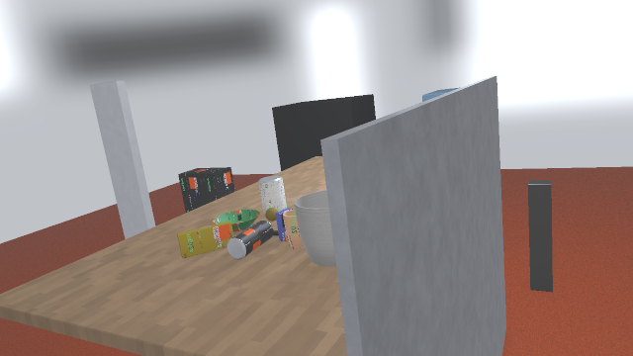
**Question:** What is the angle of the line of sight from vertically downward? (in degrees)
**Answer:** 78

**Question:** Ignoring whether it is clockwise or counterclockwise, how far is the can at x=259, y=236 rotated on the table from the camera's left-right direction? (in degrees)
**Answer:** 65

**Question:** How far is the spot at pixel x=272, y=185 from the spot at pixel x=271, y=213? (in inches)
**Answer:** 3.9

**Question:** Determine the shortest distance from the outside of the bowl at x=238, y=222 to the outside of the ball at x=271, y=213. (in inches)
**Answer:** 0.7

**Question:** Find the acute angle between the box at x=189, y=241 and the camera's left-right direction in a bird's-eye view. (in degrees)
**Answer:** 24

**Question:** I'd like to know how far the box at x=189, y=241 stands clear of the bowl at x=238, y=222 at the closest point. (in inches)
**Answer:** 2.3

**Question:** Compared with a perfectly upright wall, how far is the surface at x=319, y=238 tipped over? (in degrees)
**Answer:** 6

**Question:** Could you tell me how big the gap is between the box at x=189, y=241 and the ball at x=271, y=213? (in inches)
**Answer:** 6.2

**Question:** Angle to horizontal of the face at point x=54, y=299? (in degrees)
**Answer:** 0

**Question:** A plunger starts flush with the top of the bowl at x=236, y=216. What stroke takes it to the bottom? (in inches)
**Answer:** 1.1

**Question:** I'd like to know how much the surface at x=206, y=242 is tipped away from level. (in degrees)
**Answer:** 90

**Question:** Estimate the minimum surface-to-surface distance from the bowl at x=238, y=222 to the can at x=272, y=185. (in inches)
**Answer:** 1.9

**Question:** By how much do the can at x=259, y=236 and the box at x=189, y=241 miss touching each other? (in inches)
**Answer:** 1.6

